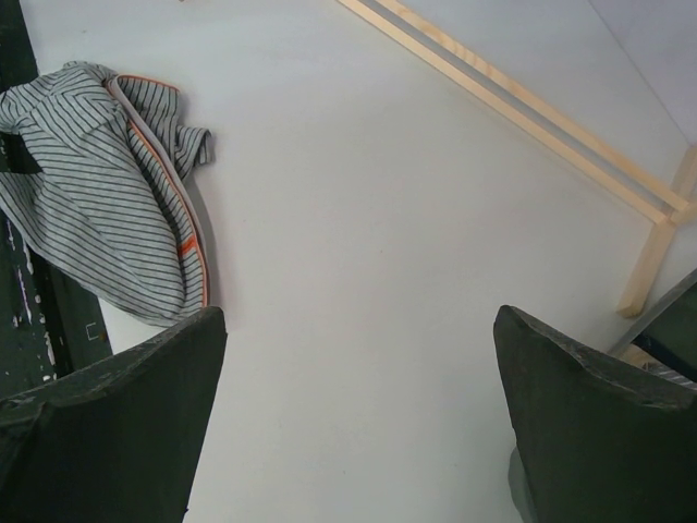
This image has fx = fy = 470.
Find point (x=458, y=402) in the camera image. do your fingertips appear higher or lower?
The fingertips are higher in the camera image.

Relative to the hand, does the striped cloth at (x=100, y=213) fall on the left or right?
Left, I think.

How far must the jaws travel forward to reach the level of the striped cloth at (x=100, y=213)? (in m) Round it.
0.19 m ahead.

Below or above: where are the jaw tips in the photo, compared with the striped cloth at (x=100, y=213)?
In the photo, the jaw tips are below the striped cloth at (x=100, y=213).

